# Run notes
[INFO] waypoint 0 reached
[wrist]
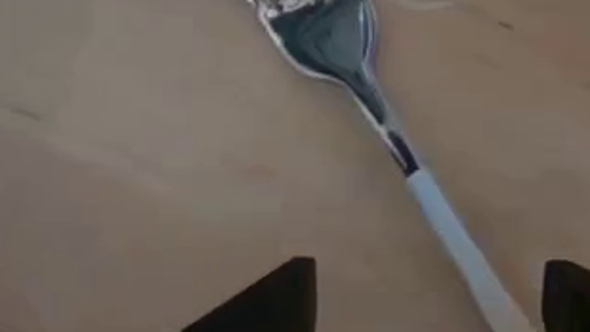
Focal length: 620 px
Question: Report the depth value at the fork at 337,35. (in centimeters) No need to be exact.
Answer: 13

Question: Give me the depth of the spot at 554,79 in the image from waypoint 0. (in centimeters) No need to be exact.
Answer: 12

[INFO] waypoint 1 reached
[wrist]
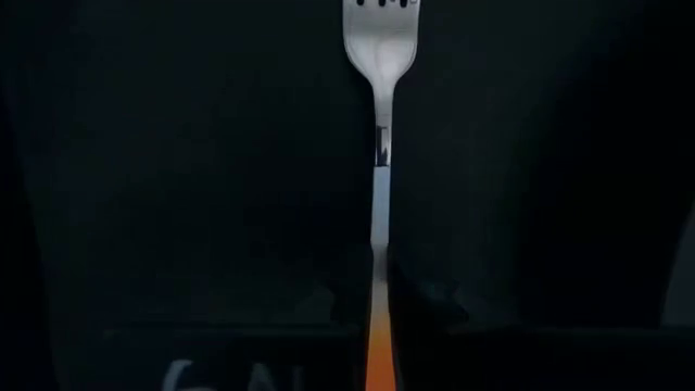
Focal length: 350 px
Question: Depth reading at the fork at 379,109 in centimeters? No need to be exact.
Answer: 10

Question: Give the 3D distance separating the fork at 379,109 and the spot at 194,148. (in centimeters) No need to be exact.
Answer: 5

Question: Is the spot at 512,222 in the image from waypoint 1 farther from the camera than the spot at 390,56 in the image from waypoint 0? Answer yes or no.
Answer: No

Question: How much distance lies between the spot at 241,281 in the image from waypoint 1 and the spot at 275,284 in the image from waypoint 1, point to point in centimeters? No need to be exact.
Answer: 1

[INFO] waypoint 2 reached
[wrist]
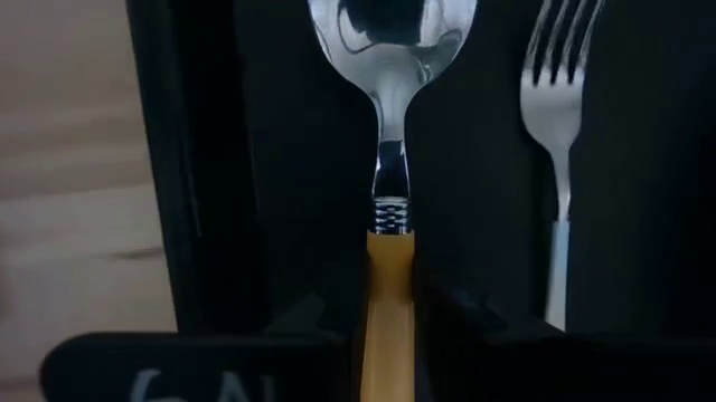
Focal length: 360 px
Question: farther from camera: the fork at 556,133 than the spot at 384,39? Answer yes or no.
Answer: Yes

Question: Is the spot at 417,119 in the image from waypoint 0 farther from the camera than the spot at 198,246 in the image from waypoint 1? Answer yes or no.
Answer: Yes

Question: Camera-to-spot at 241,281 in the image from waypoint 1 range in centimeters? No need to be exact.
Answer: 11

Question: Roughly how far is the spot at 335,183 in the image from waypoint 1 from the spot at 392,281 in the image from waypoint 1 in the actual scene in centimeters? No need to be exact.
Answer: 3

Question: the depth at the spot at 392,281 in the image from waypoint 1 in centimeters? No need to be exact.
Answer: 9

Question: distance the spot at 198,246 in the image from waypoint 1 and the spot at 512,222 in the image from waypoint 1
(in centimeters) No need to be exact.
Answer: 10

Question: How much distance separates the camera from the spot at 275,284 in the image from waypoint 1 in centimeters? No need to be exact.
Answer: 11

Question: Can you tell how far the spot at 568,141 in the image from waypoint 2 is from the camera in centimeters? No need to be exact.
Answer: 11

